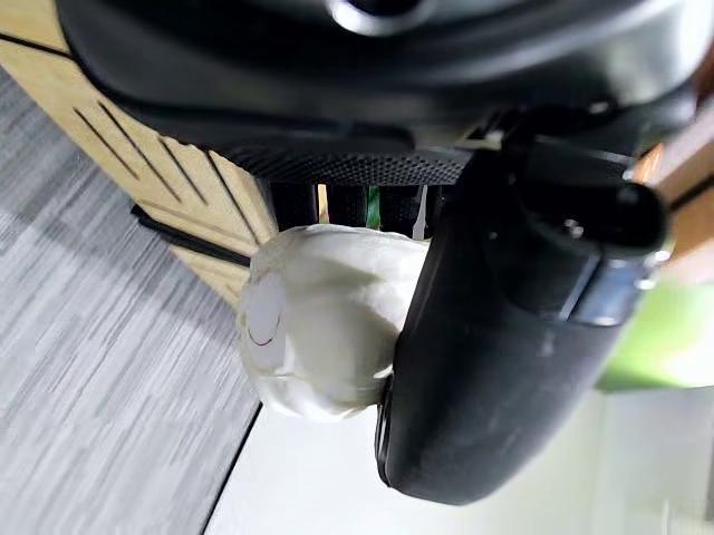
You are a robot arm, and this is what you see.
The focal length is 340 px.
Operator: Would the spot at [102, 47] be farther from the viewpoint than the spot at [19, 129]?
Robot: no
Operator: Checking: how far is the spot at [74, 271] from my camera right now (centimetres)? Answer in a sentence.
Robot: The depth is 88.9cm.
Operator: From this vantage point, how far off is the spot at [472, 350] (centimetres)? Answer in a sentence.
Robot: That's 5.7cm.
Operator: Are the camera and the spot at [44, 161] separated by more than 180cm?
Robot: no
Operator: Please report the distance between the lens and the spot at [512, 417]. Answer in centimetres. Tell me briefly.
Robot: 6.3cm.
Operator: Tell me the distance from the viewpoint to the spot at [275, 151]. Answer in centimetres. Tell me briefly.
Robot: 6.8cm from the camera.
Operator: Find the real distance, not the image one, between the spot at [275, 151] and the spot at [102, 47]. Answer in centimetres. Tell me briefly.
Robot: approx 2.9cm
